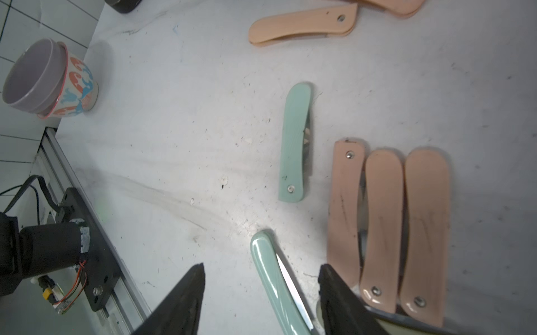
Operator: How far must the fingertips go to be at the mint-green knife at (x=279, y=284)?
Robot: 72 millimetres
